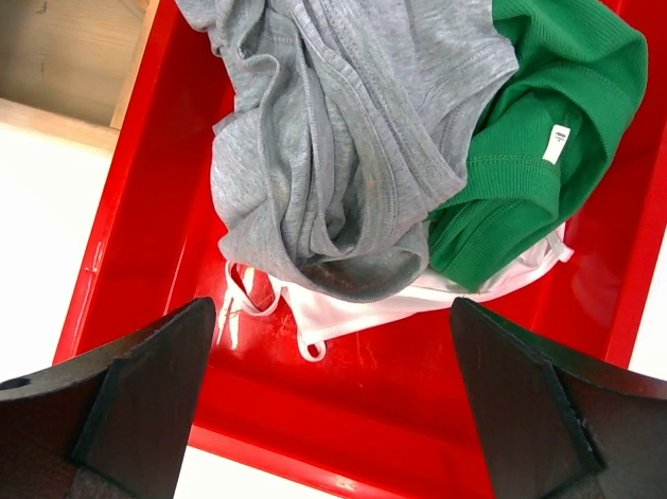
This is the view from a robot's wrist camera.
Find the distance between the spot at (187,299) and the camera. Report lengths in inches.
12in
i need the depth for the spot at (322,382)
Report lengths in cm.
28cm
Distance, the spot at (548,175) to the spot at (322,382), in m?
0.19m
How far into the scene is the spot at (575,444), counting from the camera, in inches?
3in
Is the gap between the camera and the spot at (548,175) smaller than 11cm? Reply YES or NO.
NO
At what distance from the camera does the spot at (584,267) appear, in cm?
24cm
